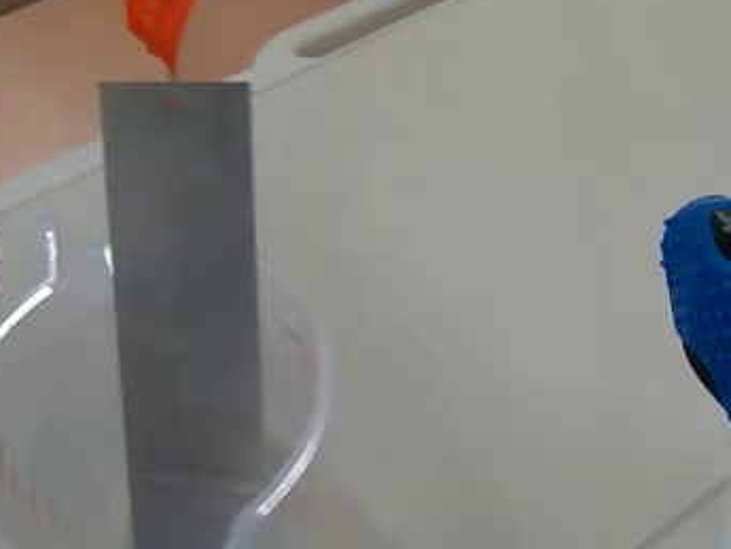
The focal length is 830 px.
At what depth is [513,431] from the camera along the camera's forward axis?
28.4cm

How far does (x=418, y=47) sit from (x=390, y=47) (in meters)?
0.013

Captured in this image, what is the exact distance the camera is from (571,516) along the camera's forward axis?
0.267m

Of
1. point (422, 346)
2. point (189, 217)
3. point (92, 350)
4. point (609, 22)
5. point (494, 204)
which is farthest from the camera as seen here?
point (609, 22)

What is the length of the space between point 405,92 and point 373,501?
18.7 centimetres

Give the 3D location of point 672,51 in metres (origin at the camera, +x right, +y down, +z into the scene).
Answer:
(0.145, -0.105, 0.378)

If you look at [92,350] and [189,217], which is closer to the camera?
[189,217]

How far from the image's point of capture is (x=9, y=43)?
0.771 meters

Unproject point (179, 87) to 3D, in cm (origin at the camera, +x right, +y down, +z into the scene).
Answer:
(-4.8, -4.9, 21.5)

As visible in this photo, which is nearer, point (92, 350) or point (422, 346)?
point (92, 350)

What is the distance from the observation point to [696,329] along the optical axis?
4.09 inches

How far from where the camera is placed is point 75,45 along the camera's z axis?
0.763 m

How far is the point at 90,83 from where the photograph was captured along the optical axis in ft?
2.410

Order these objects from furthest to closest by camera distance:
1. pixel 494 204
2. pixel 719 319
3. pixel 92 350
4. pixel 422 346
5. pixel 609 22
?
pixel 609 22 → pixel 494 204 → pixel 422 346 → pixel 92 350 → pixel 719 319

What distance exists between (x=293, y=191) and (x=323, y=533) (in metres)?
0.142

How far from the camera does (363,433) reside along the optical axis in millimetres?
289

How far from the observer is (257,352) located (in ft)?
0.762

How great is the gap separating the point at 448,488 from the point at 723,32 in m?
0.258

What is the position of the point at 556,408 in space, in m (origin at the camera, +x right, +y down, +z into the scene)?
(0.066, 0.046, 0.287)

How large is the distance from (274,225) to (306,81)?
0.268 feet

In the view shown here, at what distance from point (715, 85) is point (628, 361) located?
15.0 cm

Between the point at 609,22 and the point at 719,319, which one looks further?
the point at 609,22

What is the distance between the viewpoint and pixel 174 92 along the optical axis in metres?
0.216
